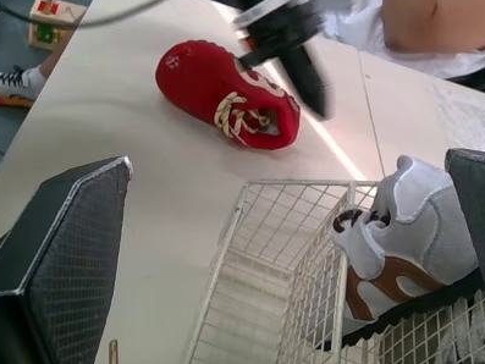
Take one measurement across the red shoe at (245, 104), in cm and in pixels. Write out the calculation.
True span ≈ 16.1 cm
Opposite edges: (164, 55), (295, 135)
Apparent span = √((295 − 164)² + (135 − 55)²) = 153 px
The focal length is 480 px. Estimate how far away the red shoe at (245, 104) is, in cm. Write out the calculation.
Distance from the camera = focal length × true span / apparent span = 480 × 16.1 / 153 = 50.5 cm
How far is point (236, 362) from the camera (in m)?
0.35
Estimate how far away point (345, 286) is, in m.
0.26
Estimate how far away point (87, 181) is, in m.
0.08
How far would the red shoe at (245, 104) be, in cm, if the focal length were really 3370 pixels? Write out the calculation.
Distance from the camera = focal length × true span / apparent span = 3370 × 16.1 / 153 = 354.6 cm
